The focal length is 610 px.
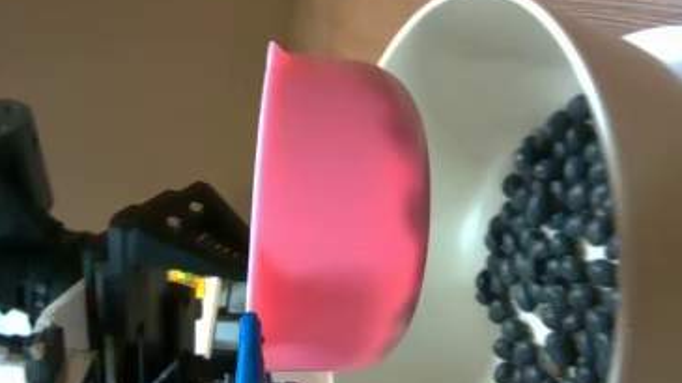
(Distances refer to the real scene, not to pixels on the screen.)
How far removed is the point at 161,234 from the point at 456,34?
0.159 m

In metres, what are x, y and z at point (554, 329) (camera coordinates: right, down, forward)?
(0.070, 0.046, 0.215)

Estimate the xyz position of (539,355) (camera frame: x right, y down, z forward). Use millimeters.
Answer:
(68, 58, 223)

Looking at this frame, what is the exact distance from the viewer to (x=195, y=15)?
85.3 cm

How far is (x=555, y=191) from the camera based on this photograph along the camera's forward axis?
21.7 centimetres

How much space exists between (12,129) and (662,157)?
28.8 centimetres

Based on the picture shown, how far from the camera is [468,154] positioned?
25.6 centimetres

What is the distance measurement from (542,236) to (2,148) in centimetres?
25.6

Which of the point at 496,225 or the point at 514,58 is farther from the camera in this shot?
the point at 496,225

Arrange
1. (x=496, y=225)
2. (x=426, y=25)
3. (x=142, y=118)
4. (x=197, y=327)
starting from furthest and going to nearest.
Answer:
1. (x=142, y=118)
2. (x=197, y=327)
3. (x=496, y=225)
4. (x=426, y=25)

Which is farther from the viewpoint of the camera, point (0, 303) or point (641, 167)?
point (0, 303)

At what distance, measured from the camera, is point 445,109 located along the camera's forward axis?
0.797 ft

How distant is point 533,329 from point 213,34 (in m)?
0.745

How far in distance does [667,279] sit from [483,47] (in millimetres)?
113

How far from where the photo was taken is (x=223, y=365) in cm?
36.7

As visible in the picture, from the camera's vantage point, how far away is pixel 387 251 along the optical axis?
0.129m

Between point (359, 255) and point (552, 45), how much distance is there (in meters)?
0.108

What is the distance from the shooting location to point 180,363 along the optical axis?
13.59 inches

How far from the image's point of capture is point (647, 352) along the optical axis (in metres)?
0.113

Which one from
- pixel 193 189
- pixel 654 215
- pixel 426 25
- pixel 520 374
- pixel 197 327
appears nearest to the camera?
pixel 654 215

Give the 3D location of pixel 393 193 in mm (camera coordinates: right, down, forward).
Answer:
(10, 0, 129)

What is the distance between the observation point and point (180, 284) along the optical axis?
346mm

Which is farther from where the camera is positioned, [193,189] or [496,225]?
[193,189]
